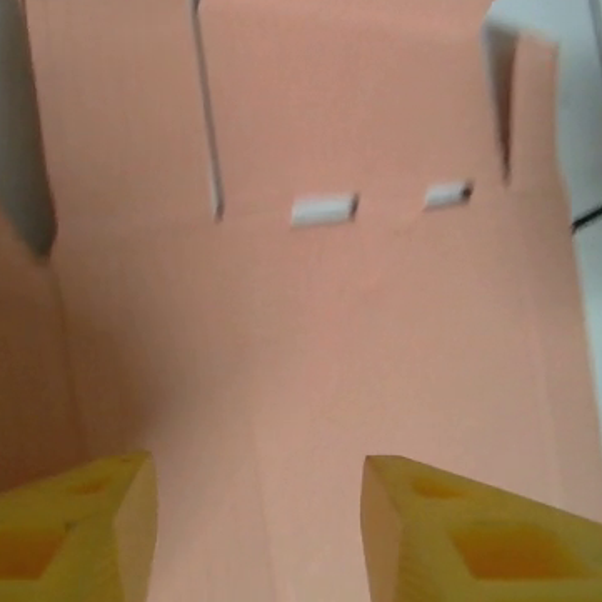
how far r the fingers from the paper box seen at column 352, row 326
Answer in inches. Digits only.
Answer:
2.4
